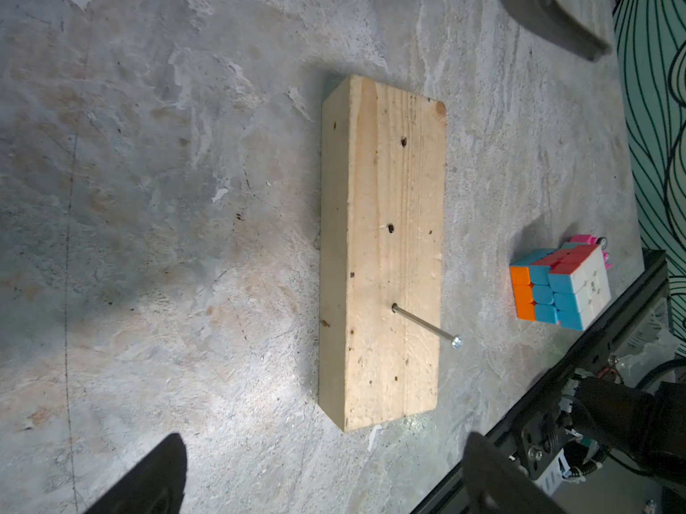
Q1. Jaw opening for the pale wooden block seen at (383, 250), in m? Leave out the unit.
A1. 0.086

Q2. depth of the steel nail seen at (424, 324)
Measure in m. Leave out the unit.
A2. 0.170

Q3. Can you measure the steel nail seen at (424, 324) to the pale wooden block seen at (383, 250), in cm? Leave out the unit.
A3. 4.9

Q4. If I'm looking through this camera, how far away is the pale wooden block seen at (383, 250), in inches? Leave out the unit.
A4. 7.5

